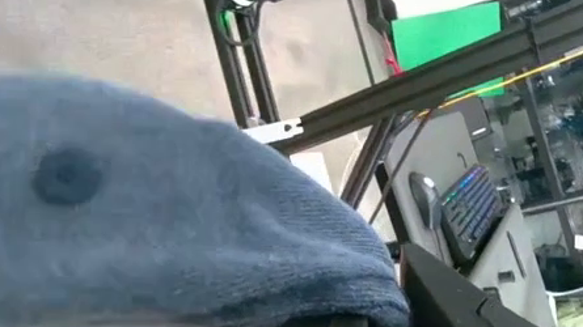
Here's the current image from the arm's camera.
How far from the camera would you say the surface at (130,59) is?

about 1625 mm

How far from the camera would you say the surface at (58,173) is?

about 91 mm

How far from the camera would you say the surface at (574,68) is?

about 3053 mm

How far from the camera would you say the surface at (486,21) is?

about 3143 mm

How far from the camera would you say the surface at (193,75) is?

about 1823 mm

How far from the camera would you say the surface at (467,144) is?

about 1269 mm

